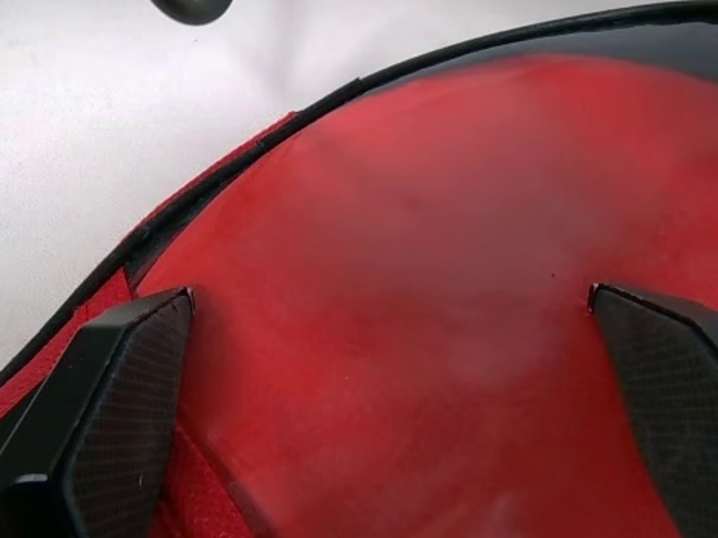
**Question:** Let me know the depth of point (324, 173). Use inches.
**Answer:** 4.5 in.

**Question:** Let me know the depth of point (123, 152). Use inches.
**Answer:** 5.3 in.

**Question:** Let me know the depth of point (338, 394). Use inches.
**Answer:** 3.7 in.

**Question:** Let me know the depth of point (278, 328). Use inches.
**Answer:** 4.0 in.

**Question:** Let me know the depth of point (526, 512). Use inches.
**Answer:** 3.3 in.

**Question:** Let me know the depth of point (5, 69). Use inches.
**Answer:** 5.7 in.

